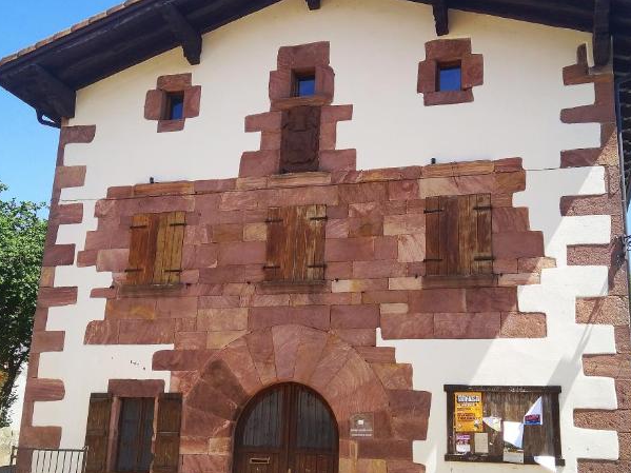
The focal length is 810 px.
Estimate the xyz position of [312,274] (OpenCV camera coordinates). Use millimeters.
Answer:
(-42, 532, 11453)

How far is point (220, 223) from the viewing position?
39.9 ft

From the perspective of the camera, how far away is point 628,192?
55.1 ft

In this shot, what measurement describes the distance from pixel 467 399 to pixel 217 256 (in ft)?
13.8

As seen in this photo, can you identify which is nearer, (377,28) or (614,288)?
(614,288)

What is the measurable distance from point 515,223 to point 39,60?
792cm

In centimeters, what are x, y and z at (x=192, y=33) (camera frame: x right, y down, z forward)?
(-196, -324, 1298)

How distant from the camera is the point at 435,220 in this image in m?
11.1

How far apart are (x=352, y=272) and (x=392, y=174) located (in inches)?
59.7

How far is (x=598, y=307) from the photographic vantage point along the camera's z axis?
33.3 feet

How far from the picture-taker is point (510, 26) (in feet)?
38.1

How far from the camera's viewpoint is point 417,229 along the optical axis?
11158mm

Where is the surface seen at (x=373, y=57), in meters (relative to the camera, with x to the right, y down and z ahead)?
(0.87, -2.69, 12.20)

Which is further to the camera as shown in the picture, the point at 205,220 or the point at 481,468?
the point at 205,220

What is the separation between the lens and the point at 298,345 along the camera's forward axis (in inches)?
441

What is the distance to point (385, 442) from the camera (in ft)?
34.4

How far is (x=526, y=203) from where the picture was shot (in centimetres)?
1078

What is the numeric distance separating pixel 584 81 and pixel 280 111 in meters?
4.44

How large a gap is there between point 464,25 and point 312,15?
2.46 m

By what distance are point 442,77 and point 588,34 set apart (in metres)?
2.10
